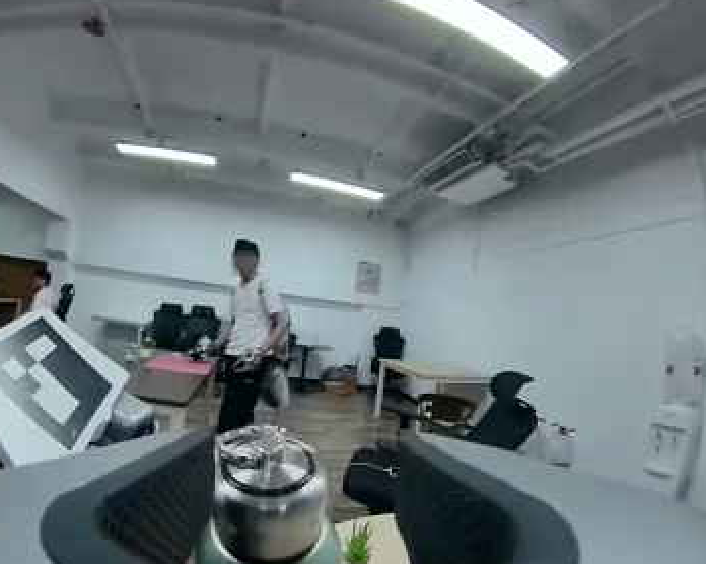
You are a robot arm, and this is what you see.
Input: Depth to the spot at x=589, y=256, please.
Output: 2.42 m.
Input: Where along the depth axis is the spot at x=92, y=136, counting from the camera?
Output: 3.13 m.
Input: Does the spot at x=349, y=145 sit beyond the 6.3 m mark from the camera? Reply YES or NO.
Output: NO.
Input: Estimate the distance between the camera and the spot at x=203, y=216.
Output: 4.23 m.
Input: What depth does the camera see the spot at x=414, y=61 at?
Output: 2.27 m.
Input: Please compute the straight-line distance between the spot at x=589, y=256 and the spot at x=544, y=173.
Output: 1.04 m.
